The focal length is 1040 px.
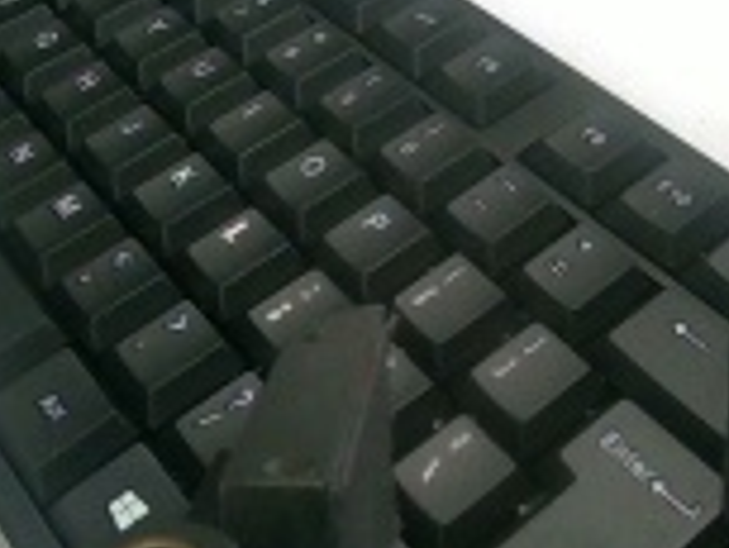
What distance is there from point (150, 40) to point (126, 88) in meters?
0.014

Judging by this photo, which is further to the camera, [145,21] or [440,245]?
[145,21]

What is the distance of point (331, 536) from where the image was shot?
2.87 inches

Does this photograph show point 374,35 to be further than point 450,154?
Yes

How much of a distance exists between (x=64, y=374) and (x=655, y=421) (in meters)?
0.091

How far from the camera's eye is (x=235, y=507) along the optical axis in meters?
0.074

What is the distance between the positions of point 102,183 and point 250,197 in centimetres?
2.9

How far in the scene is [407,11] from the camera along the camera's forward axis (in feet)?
0.691

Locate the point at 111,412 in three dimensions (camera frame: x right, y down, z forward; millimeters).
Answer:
(-38, 21, 161)

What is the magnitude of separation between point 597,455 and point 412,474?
0.026 meters

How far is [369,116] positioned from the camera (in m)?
0.192

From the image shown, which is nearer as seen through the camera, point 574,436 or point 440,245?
point 574,436

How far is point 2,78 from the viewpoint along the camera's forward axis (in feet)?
0.740

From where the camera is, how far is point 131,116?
20.3 centimetres

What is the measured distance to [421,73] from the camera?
0.665 ft

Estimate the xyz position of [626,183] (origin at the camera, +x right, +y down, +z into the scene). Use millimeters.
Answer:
(45, -16, 176)

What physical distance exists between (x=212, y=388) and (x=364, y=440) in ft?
0.275

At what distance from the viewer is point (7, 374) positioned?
0.172 meters

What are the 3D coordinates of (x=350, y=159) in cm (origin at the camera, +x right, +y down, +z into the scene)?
(-0.2, -2.1, 19.2)

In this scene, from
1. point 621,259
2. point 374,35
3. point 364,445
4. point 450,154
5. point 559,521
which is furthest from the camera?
point 374,35

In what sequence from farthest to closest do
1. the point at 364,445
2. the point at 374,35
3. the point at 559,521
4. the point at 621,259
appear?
the point at 374,35
the point at 621,259
the point at 559,521
the point at 364,445

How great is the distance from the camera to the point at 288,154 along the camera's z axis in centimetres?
19.3
